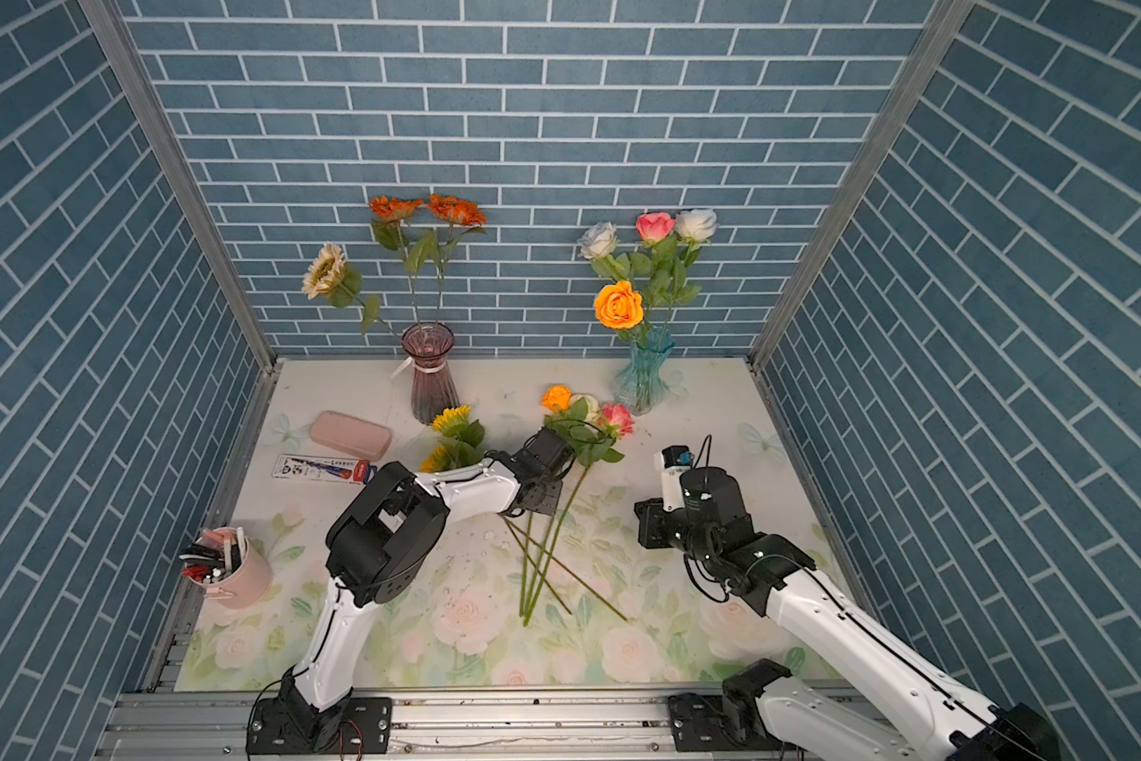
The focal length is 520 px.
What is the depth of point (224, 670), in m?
0.803
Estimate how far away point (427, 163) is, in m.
0.910
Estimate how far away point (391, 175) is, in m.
0.929
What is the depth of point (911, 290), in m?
0.824
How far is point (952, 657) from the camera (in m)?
0.752
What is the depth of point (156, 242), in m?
0.871
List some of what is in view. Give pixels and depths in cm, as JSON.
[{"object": "orange yellow rose", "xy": [617, 305], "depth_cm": 82.7}, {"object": "beige gerbera flower", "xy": [327, 276], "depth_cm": 76.6}, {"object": "pink rose tall", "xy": [656, 227], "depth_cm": 95.2}, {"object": "pink pen cup", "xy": [236, 570], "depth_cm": 79.0}, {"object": "pink rose small", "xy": [616, 421], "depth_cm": 106.7}, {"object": "aluminium base rail", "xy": [470, 755], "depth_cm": 73.4}]
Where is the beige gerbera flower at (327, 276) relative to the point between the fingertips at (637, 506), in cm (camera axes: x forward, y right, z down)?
-7.3, -47.9, -35.5
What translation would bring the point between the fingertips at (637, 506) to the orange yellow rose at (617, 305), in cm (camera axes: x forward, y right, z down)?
-1.2, -3.5, -32.4
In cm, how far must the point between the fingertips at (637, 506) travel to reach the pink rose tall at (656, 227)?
50.8
